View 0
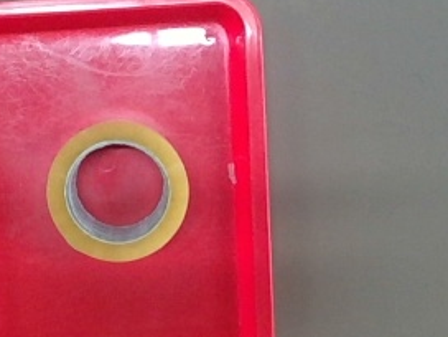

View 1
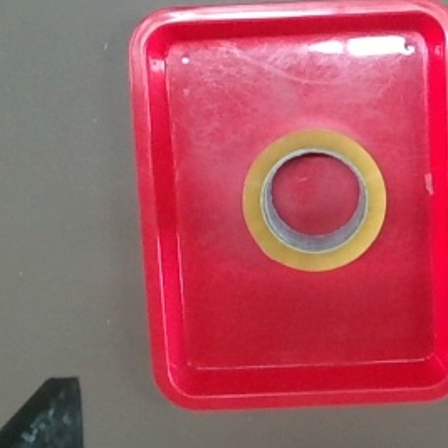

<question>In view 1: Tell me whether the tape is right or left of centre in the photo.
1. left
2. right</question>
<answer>2</answer>
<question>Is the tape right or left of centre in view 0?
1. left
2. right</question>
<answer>1</answer>
